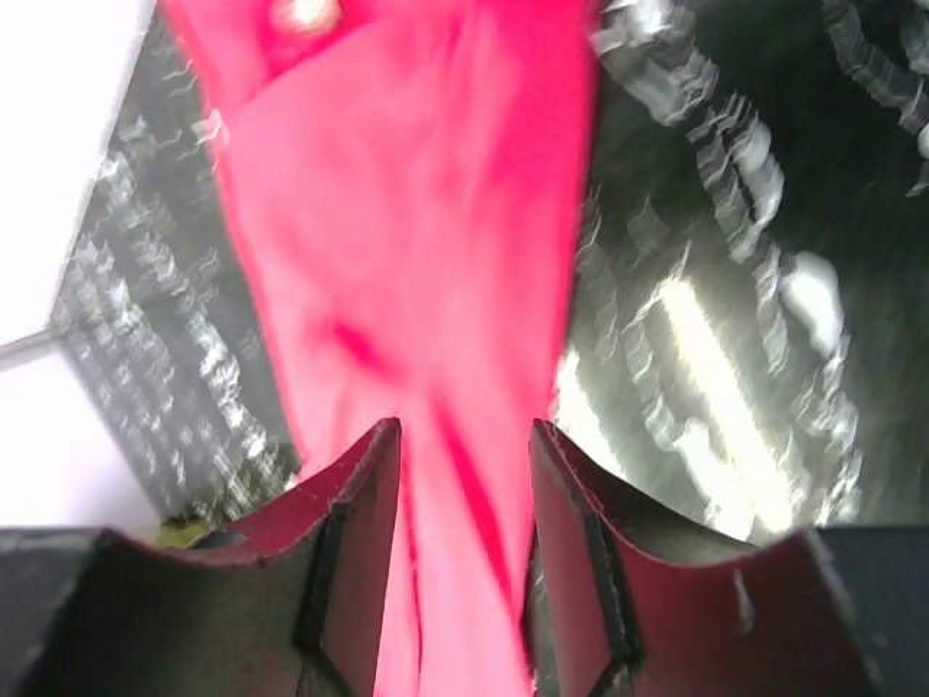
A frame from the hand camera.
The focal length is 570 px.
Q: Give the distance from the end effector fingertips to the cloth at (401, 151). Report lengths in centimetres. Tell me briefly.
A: The gap between the jaw tips and the cloth at (401, 151) is about 14.0 cm.
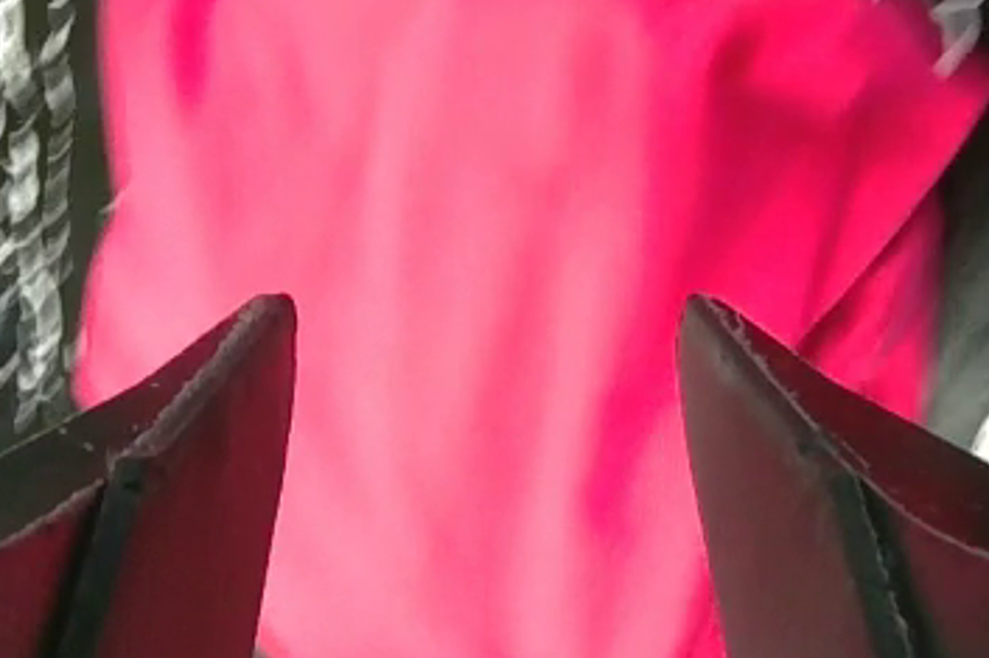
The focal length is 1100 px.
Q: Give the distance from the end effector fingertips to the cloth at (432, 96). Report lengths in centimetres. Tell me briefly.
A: The gap between the jaw tips and the cloth at (432, 96) is about 7.0 cm.
